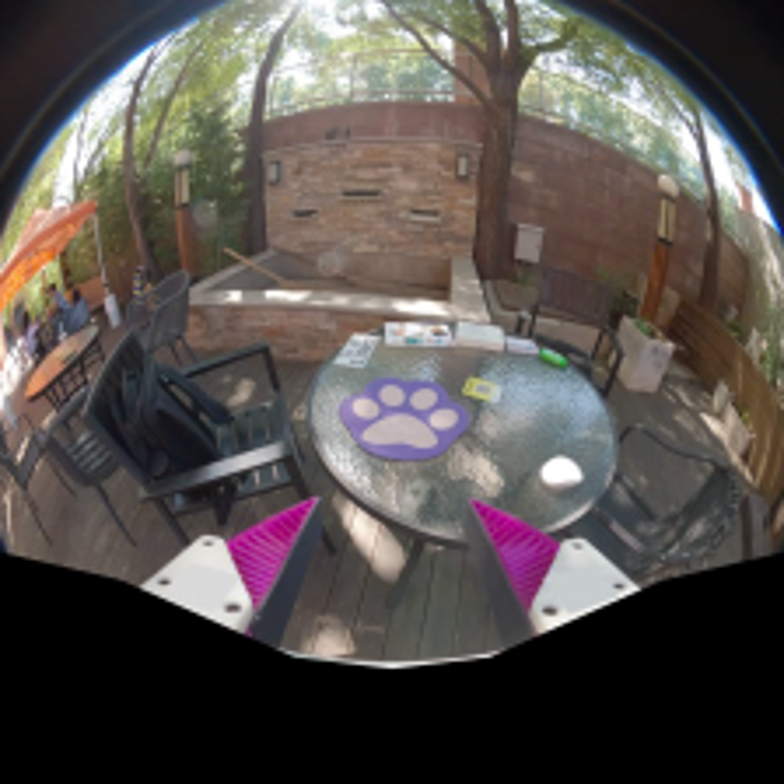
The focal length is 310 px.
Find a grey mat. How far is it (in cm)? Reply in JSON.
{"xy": [414, 414], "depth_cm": 65.8}
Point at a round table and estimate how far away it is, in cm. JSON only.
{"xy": [526, 474], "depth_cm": 53.4}
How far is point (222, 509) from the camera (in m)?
0.737
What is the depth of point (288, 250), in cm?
350.0
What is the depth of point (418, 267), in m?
3.388
